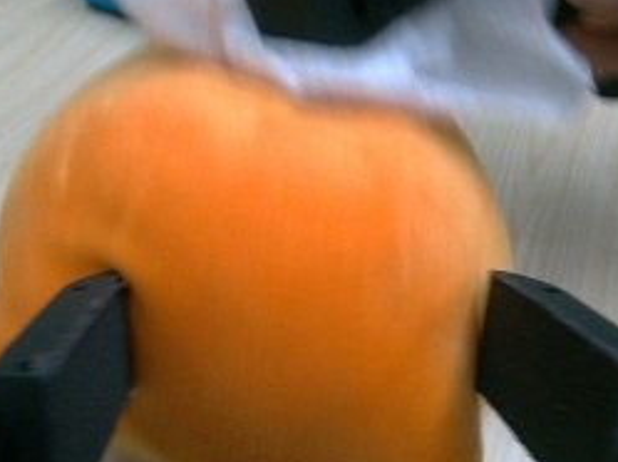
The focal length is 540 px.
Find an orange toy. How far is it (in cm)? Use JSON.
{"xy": [254, 294], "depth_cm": 8.2}
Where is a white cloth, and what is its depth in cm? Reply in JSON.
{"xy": [475, 58], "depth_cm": 11.6}
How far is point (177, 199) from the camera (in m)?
0.08
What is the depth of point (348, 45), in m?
0.11
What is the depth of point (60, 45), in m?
0.32
